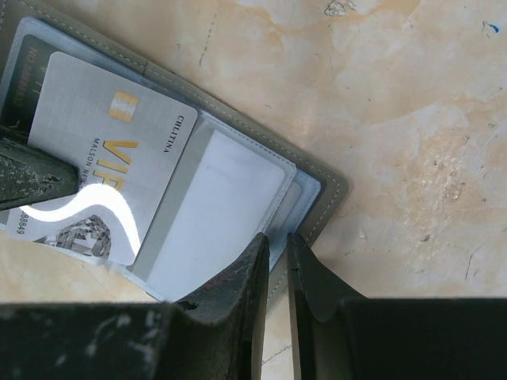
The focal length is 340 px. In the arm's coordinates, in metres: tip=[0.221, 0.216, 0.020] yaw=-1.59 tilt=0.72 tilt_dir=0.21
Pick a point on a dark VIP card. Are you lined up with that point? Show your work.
Dark VIP card: at (22, 95)
Going straight down, the gripper lands at: (281, 235)
Error right in the image: about -0.115 m
Error up in the image: about 0.061 m
Image right, in the arm's axes = (cos(yaw), sin(yaw)) = (cos(-1.59), sin(-1.59)) = (-0.019, -1.000)
Image up, in the arm's axes = (-sin(yaw), cos(yaw)) = (1.000, -0.019)
Move = error right * image right + error up * image up = -0.115 * (-0.019, -1.000) + 0.061 * (1.000, -0.019) = (0.063, 0.114) m
Goal = tip + move = (0.221, 0.216) + (0.063, 0.114) = (0.284, 0.330) m
Distance to move = sqrt(0.063^2 + 0.114^2) = 0.130 m
Lined up (within 0.02 m)? 0.130 >= 0.02, so no
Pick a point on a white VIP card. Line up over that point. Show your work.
White VIP card: at (108, 126)
Going straight down, the gripper lands at: (281, 235)
Error right in the image: about -0.068 m
Error up in the image: about 0.048 m
Image right, in the arm's axes = (cos(yaw), sin(yaw)) = (cos(-1.59), sin(-1.59)) = (-0.019, -1.000)
Image up, in the arm's axes = (-sin(yaw), cos(yaw)) = (1.000, -0.019)
Move = error right * image right + error up * image up = -0.068 * (-0.019, -1.000) + 0.048 * (1.000, -0.019) = (0.049, 0.067) m
Goal = tip + move = (0.221, 0.216) + (0.049, 0.067) = (0.270, 0.283) m
Distance to move = sqrt(0.049^2 + 0.067^2) = 0.083 m
Lined up before moving (within 0.02 m)? 0.083 >= 0.02, so no
